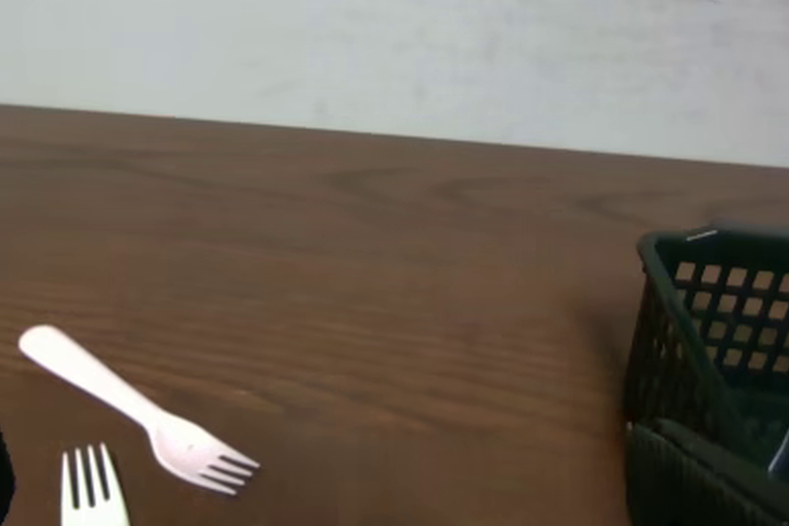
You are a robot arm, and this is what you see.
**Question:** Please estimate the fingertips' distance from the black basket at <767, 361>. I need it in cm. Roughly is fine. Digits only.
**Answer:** 33

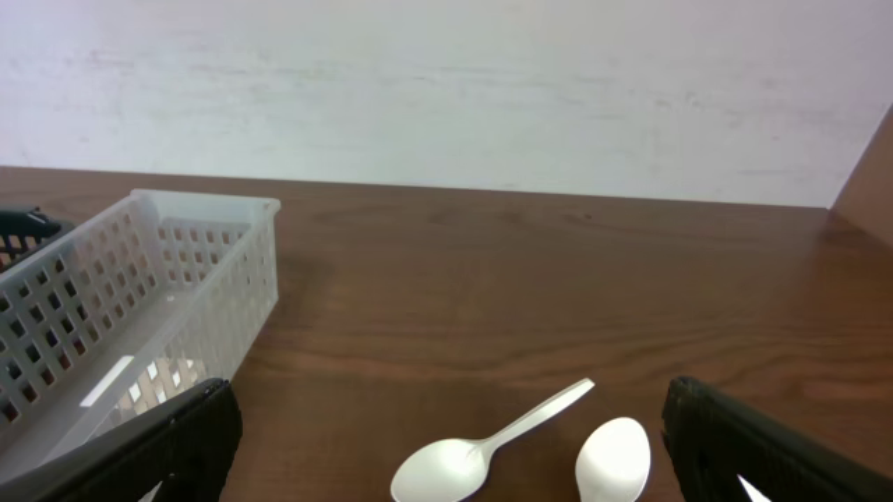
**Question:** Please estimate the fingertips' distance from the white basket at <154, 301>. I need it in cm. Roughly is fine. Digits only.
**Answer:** 37

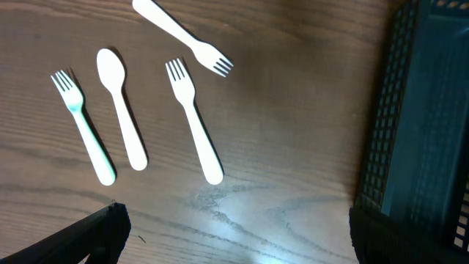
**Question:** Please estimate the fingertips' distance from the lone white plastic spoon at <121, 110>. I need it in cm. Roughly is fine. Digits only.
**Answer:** 27

